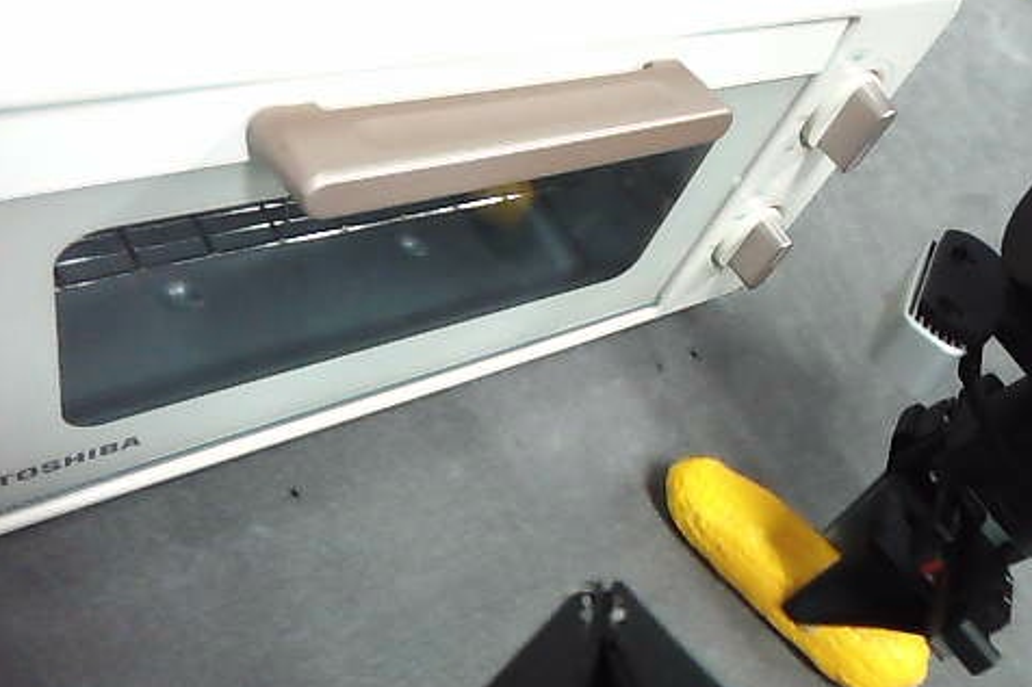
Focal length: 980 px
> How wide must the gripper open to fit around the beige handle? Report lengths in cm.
2.4 centimeters
